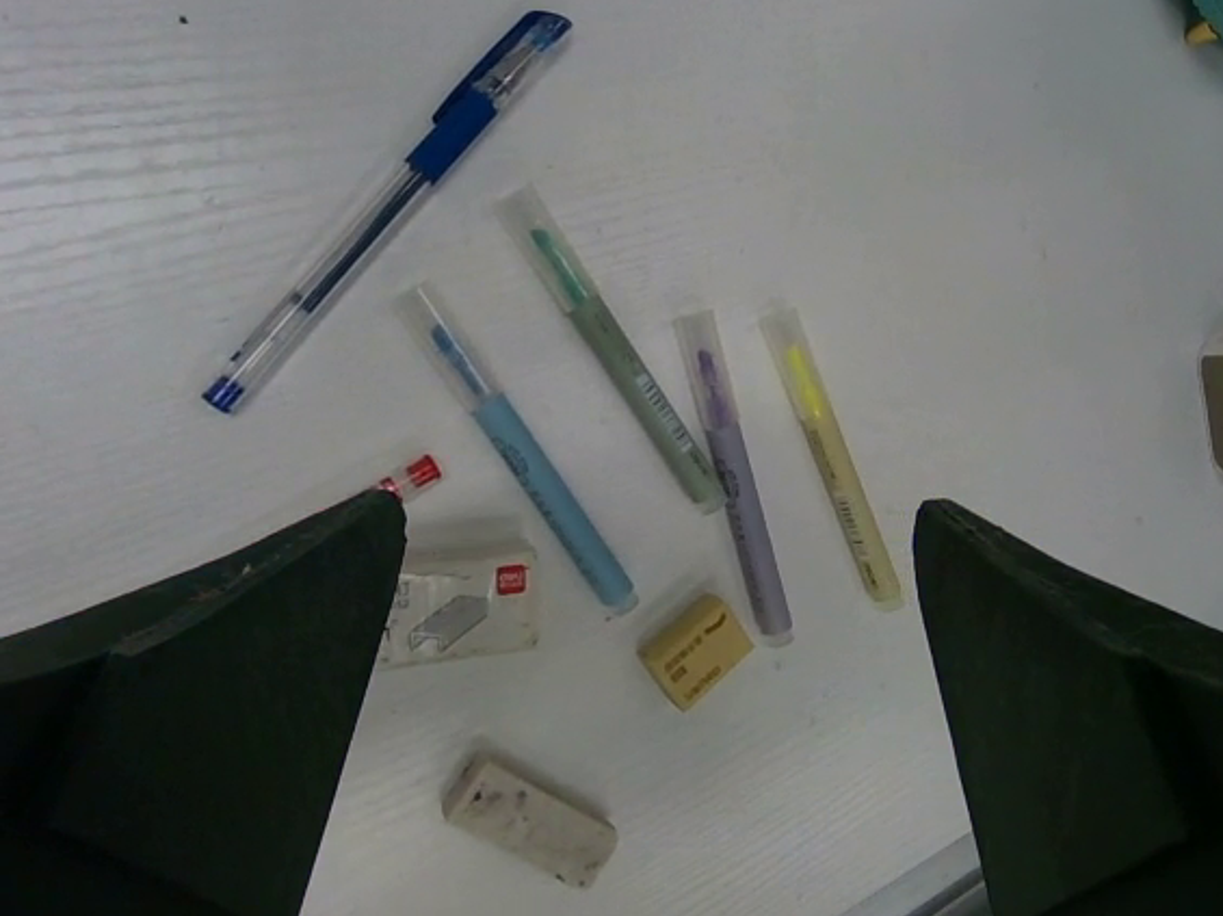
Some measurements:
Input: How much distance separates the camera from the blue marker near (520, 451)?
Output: 9.8 inches
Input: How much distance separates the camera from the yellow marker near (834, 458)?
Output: 11.8 inches
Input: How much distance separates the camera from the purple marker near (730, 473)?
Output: 11.2 inches
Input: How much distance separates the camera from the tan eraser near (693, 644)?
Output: 10.8 inches
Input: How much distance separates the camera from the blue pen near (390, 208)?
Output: 9.3 inches
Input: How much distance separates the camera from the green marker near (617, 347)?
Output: 10.3 inches
